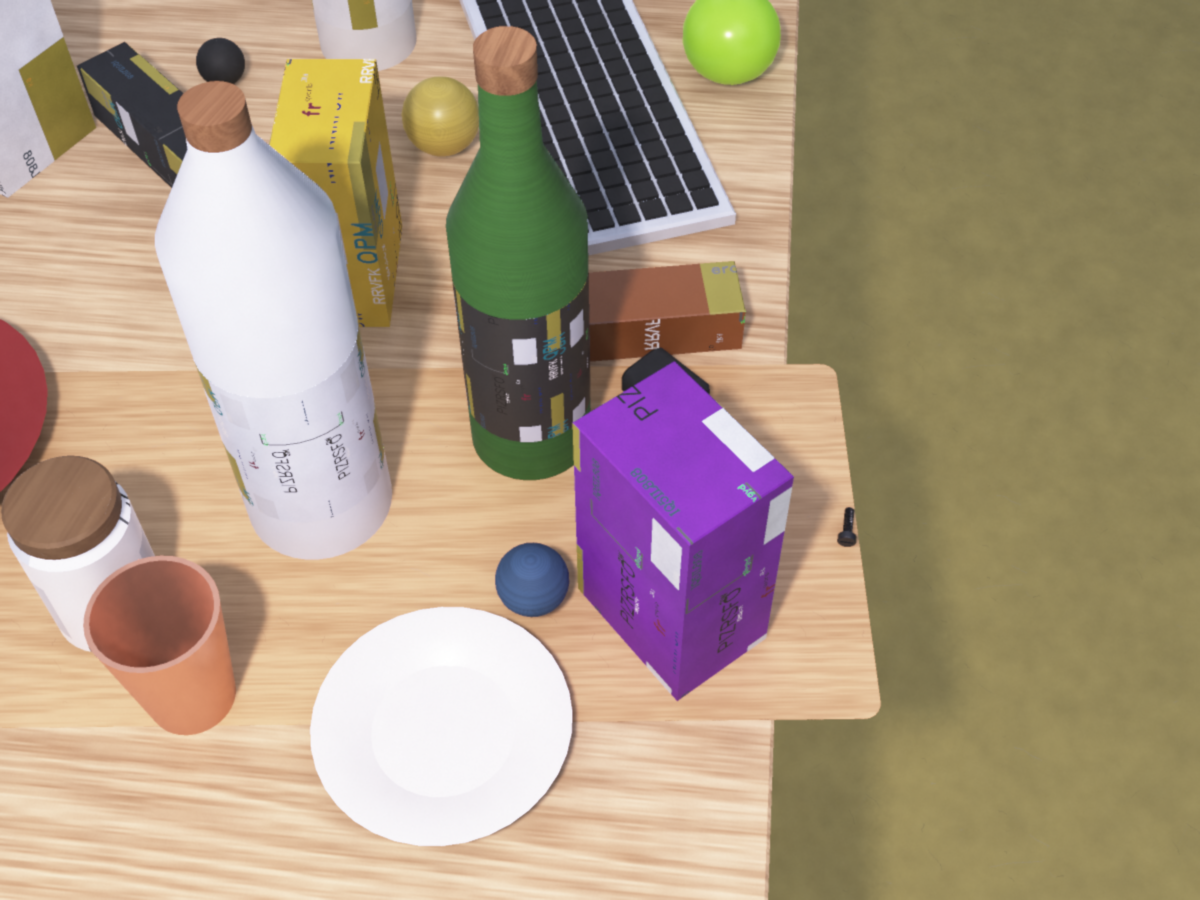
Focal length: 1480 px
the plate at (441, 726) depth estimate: 81.6 cm.
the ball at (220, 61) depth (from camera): 111.3 cm.
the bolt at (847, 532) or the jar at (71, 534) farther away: The bolt.
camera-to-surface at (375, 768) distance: 80.0 cm.
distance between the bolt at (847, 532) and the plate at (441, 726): 26.4 cm.
